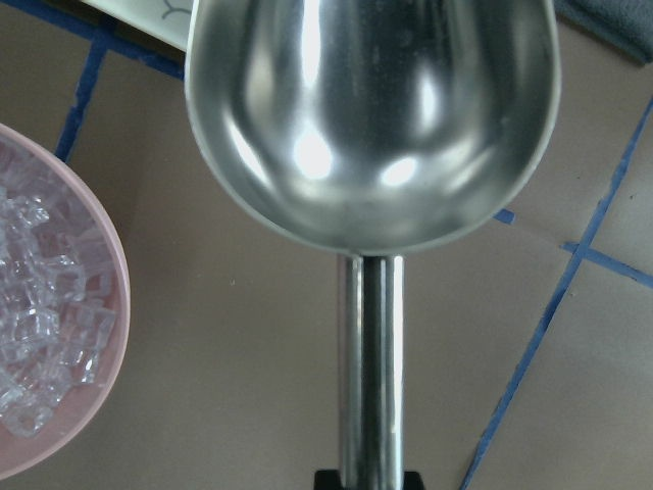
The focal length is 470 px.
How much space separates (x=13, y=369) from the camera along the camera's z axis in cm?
27.5

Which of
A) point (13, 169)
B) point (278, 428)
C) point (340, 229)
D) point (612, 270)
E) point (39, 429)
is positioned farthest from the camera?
point (612, 270)

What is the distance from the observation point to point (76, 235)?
268mm

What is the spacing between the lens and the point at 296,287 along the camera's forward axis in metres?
0.36

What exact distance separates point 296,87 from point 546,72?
0.254 feet

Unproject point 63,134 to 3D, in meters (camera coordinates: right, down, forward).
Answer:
(-0.171, -0.071, 0.306)

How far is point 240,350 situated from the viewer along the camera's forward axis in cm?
36.0

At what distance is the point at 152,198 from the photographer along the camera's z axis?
1.065 feet

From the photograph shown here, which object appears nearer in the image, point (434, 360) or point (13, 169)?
point (13, 169)

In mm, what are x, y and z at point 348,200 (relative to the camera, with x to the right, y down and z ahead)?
(6, -13, 144)

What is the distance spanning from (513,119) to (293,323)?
0.25m

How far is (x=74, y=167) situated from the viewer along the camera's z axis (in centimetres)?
31.1

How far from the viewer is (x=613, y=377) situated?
433 millimetres

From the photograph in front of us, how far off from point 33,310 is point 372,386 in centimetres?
24.1

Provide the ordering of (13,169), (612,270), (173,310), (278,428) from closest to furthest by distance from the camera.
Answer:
1. (13,169)
2. (173,310)
3. (278,428)
4. (612,270)

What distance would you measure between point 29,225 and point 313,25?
20.5cm

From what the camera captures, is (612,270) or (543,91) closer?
(543,91)

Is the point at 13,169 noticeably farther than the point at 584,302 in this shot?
No

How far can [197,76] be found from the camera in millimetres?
146

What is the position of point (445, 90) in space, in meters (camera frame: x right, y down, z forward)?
(0.037, -0.048, 0.148)

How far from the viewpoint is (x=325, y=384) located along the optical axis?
380mm

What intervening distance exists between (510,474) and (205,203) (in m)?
0.36

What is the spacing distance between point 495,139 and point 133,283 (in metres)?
0.27
